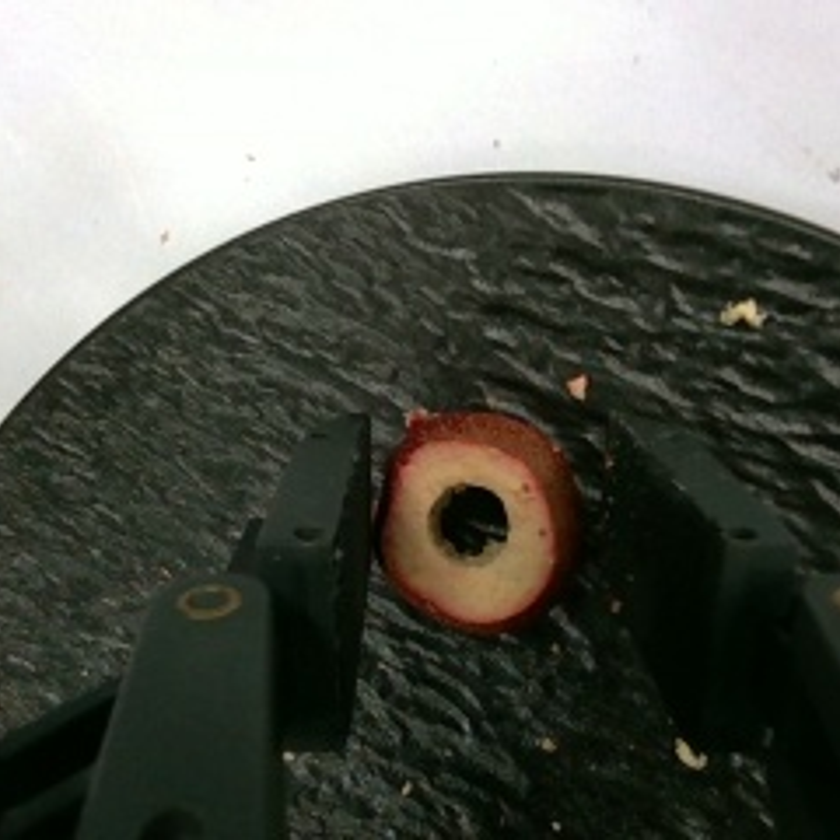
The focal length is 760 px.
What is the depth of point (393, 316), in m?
0.121
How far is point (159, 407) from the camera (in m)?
0.128
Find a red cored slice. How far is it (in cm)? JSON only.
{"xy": [477, 547], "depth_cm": 9.7}
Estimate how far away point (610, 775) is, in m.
0.111
